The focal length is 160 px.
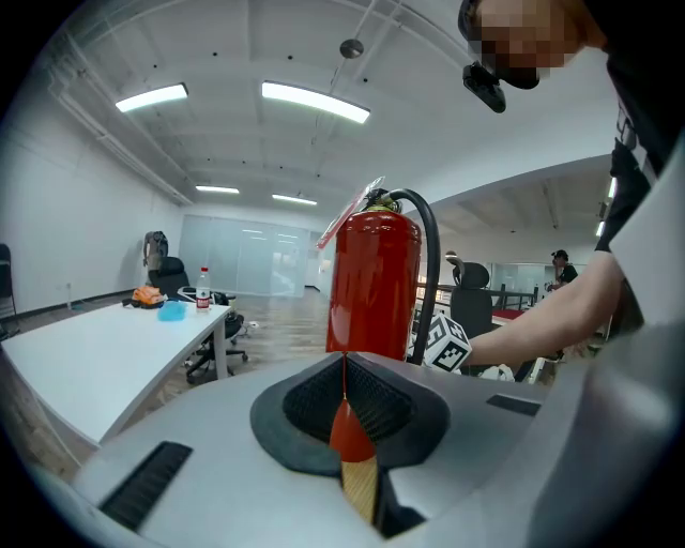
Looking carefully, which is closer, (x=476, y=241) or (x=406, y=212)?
(x=406, y=212)

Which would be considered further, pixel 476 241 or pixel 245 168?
pixel 476 241

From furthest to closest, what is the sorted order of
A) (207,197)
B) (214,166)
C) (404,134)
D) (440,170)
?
(207,197) > (214,166) > (404,134) > (440,170)

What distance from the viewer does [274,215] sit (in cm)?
510.8

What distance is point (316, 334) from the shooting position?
2.536 m

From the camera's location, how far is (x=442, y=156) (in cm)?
187.9

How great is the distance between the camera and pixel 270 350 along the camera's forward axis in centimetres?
179.9

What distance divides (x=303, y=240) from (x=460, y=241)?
18.397ft

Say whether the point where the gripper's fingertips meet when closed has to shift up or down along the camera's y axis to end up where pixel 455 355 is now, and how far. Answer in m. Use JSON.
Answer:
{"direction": "down", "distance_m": 0.087}

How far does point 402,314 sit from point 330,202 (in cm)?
615.4

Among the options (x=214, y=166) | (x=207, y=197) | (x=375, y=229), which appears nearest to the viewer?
(x=375, y=229)

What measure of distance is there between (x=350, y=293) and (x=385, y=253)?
0.069 m

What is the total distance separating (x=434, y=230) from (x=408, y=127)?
11.158 ft

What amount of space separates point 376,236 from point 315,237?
590.8 cm

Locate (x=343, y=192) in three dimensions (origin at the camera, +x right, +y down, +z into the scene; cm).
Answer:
(-2.7, -271.3, 505.5)

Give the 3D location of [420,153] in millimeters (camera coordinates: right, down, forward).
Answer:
(1321, -2086, 2284)

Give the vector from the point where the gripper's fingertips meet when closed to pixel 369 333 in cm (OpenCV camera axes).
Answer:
(2.6, 2.5, 9.2)

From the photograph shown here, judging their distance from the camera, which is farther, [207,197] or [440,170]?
[207,197]

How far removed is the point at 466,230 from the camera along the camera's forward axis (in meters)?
4.793

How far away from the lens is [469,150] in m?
1.469

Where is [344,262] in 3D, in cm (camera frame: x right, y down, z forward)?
(0.0, -1.5, 21.9)

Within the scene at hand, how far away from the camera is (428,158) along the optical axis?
212.6 cm

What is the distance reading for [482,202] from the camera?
11.264 ft

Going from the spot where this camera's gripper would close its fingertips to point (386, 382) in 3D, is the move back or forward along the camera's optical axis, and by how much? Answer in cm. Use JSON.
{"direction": "back", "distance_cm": 3.7}

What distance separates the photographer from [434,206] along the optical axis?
85.86 inches

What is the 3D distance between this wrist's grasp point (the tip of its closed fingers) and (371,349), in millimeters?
107

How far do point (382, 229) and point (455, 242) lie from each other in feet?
21.284
